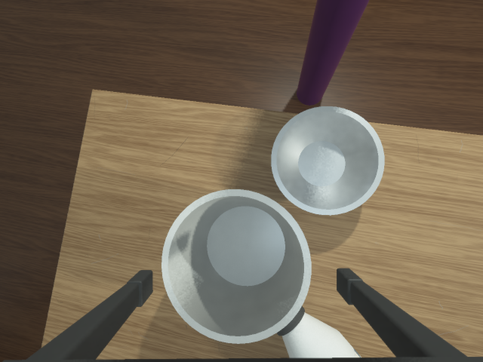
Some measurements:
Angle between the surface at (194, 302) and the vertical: 2°
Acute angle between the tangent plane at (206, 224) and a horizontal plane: 78°
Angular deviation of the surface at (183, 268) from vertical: 4°
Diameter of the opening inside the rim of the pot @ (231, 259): 9 cm
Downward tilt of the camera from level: 82°
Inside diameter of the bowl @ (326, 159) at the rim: 8 cm
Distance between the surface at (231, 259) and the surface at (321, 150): 13 cm
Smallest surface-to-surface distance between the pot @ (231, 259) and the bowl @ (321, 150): 1 cm
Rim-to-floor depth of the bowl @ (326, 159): 2 cm
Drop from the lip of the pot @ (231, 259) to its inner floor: 7 cm
